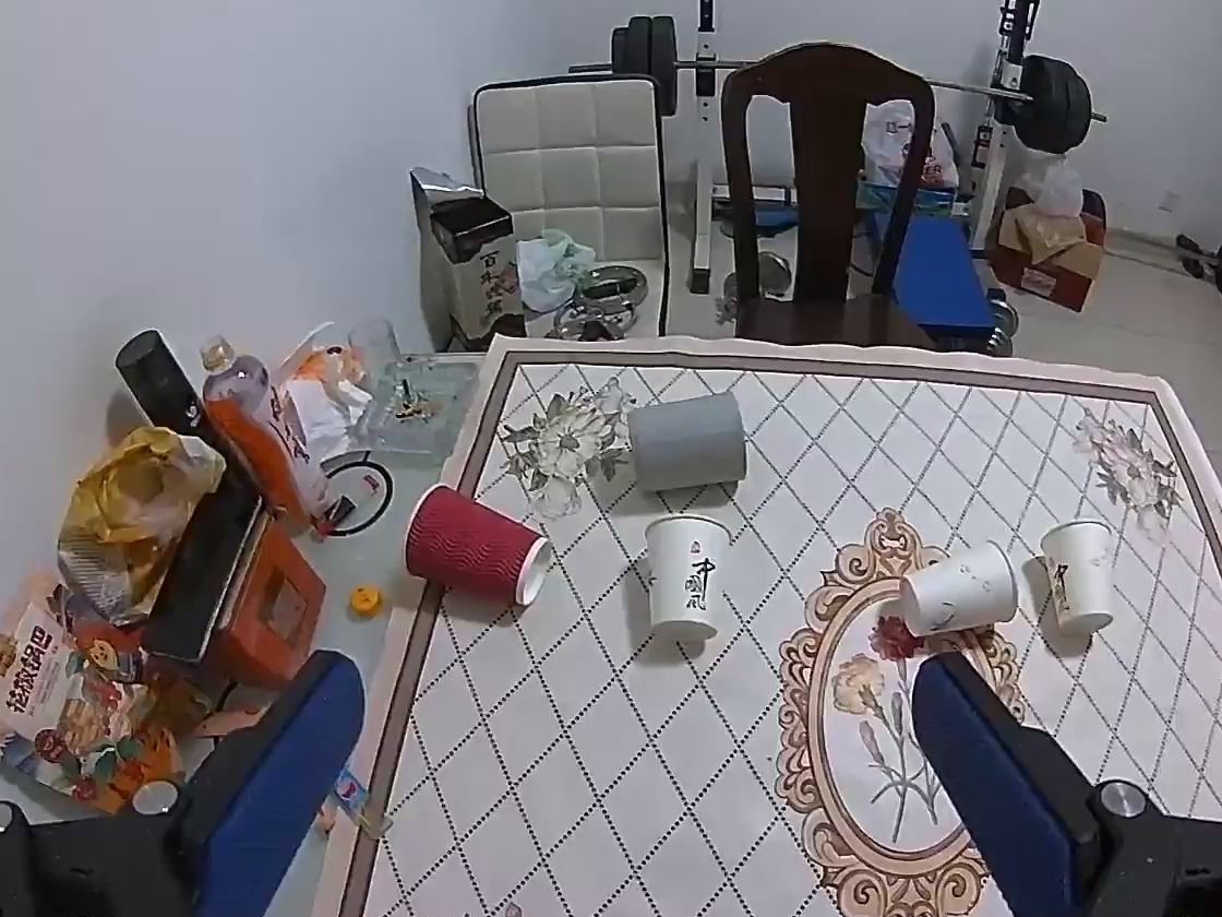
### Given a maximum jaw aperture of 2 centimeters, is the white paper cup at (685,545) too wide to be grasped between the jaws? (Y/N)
Y

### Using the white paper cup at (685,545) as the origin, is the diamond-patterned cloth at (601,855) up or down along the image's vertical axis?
Down

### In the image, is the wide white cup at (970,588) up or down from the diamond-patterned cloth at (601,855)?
Up

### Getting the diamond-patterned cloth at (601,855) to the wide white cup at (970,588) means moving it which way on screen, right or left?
Right

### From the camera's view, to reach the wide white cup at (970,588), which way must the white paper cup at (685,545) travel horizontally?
Right

